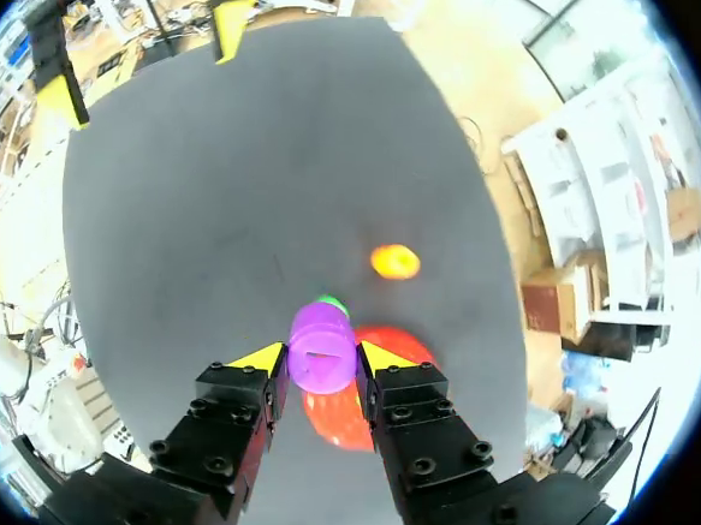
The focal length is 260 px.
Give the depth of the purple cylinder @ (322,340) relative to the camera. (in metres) 0.117 metres
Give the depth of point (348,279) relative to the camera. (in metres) 0.301 metres
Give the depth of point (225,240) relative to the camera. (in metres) 0.273 metres
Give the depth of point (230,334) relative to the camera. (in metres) 0.271 metres
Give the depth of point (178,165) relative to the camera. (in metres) 0.260 metres
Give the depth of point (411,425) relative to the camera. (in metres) 0.074 metres
